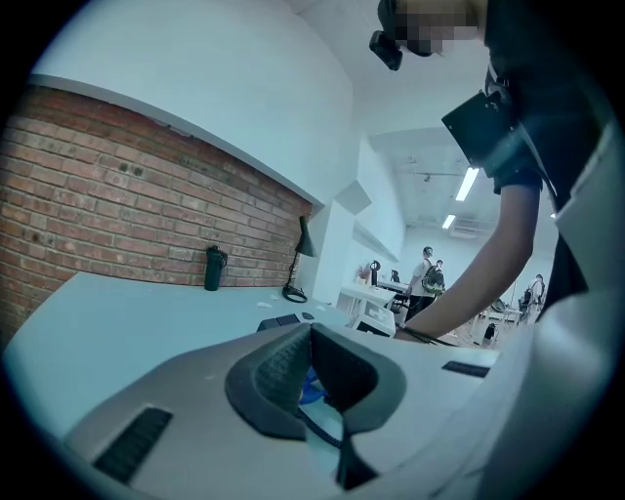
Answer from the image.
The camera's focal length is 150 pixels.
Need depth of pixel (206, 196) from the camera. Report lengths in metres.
0.592 m.
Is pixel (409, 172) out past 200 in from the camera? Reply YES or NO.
NO.
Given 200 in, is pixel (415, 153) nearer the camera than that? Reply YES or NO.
YES.
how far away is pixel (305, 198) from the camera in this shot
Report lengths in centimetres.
102.2 cm.
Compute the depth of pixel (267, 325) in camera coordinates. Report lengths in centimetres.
33.5 cm.
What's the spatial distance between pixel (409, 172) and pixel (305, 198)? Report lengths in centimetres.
292.1 cm.
